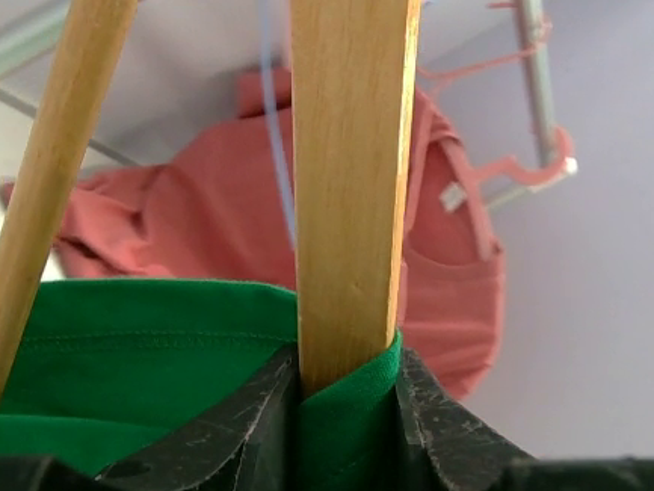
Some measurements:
1. What distance separates the shirt located at column 111, row 360 from the camera? Measure in mm.
165mm
2. What distance separates point column 133, row 346 from the camera? Measure in mm.
166mm
3. What distance separates point column 532, row 98 from the camera? Measure in mm.
583mm
4. What distance separates point column 115, row 336 from the camera? Measure in mm.
168mm
5. What distance separates point column 348, row 305 from the camera? Measure in mm.
123mm
6. What distance separates point column 150, row 457 from the camera? Measure in mm.
79mm
7. Not the pixel distance, the real one: how far is point column 630, row 171 from point column 348, row 305? Measure in mm.
794mm
